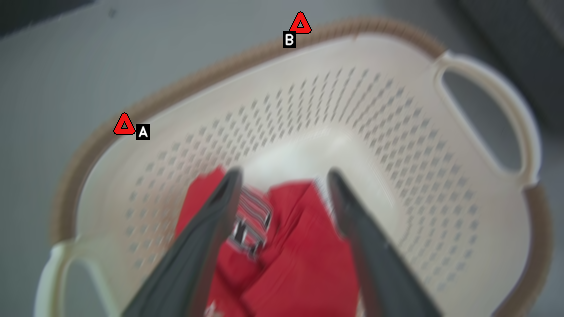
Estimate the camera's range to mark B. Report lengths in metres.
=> Approximately 0.343 meters.
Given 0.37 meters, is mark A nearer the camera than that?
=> Yep.
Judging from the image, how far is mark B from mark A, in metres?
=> Approximately 0.314 meters.
